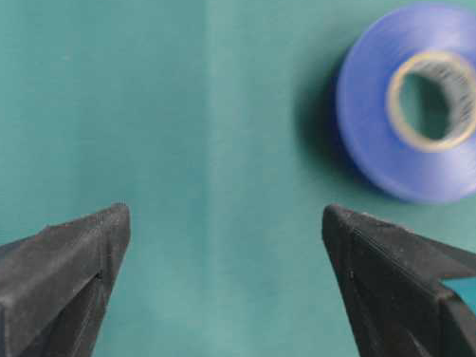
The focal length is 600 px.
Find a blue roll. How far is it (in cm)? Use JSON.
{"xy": [439, 42], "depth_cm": 22.9}
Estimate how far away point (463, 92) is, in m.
0.24
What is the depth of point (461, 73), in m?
0.23
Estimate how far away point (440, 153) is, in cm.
22.6
